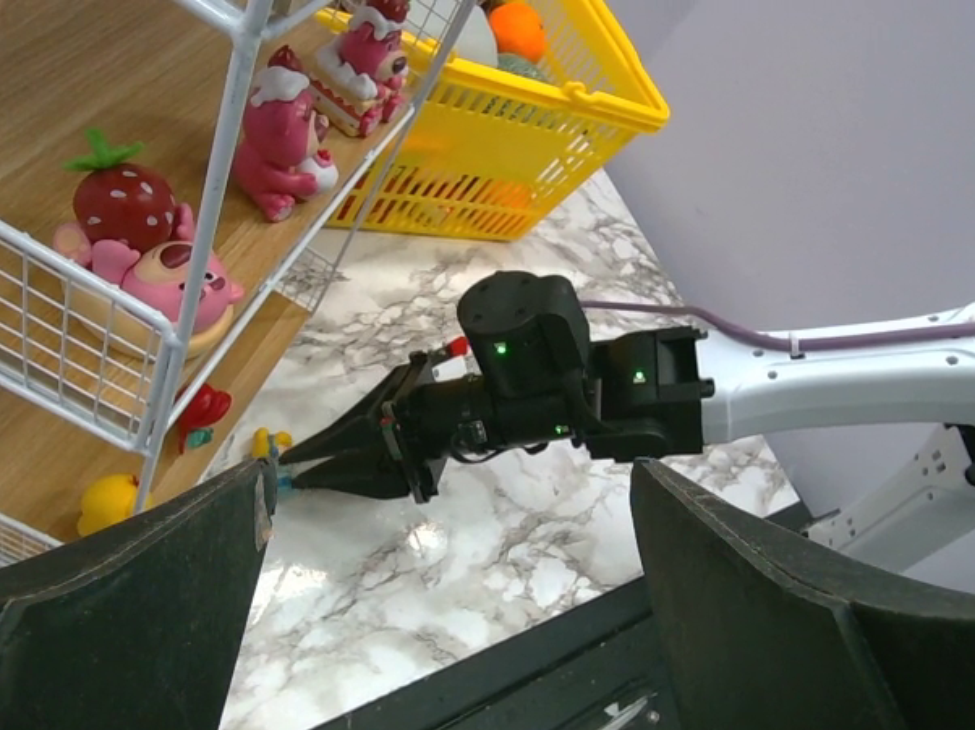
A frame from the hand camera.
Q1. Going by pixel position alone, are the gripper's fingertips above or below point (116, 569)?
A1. The gripper's fingertips appear above point (116, 569) in the shot.

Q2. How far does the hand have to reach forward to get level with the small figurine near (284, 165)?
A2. The small figurine near (284, 165) is 7.0 in ahead.

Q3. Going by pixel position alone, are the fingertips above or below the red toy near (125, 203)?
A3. The fingertips appear below the red toy near (125, 203) in the picture.

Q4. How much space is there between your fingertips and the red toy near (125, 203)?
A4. That's about 5.8 in.

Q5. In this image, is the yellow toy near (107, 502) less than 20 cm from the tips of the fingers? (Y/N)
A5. N

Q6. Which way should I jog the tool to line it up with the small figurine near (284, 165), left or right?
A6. Pretty sure it's left.

